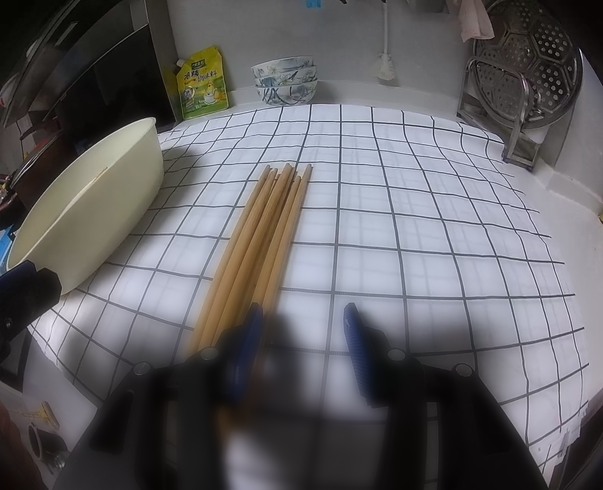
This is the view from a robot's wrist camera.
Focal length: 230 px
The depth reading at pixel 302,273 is 15.7 cm.
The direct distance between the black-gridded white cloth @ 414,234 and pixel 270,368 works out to 14.4 cm.
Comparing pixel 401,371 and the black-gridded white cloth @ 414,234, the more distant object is the black-gridded white cloth @ 414,234.
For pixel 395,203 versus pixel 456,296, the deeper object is pixel 395,203.
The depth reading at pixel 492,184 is 20.6 cm.
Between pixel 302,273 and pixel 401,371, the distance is 10.0 cm.
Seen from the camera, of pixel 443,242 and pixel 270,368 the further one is pixel 443,242.
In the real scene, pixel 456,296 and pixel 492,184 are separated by 18.9 cm, point to point.
